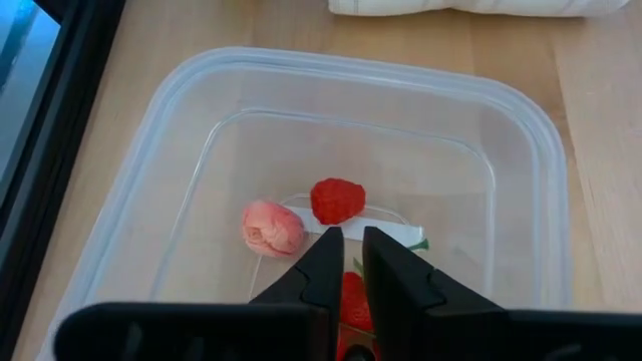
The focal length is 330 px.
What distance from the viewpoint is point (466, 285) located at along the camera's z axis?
16.3 centimetres

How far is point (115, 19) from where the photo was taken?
8.87 inches

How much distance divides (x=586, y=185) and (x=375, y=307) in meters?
0.150

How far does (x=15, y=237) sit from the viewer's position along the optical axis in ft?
0.585

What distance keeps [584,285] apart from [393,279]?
138 mm

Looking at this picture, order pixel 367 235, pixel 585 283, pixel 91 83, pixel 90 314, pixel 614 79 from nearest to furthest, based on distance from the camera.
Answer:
pixel 90 314 < pixel 367 235 < pixel 585 283 < pixel 614 79 < pixel 91 83

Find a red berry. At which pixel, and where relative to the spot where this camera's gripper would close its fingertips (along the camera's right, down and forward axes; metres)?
(337, 201), offset (-0.003, -0.010, 0.054)

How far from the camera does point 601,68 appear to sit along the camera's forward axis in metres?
0.186

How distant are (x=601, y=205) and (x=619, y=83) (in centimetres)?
7.5

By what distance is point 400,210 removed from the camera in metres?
0.179

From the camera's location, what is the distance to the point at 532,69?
0.189 metres

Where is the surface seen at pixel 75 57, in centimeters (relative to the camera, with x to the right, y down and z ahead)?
(-16.2, -8.2, 20.9)

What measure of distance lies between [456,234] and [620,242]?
76 millimetres

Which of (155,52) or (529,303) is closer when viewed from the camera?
(529,303)

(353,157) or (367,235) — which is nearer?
(367,235)

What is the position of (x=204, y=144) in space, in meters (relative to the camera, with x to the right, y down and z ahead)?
(-0.075, -0.024, 0.204)

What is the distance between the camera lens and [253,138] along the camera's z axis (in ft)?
0.660

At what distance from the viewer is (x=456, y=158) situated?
0.609 ft
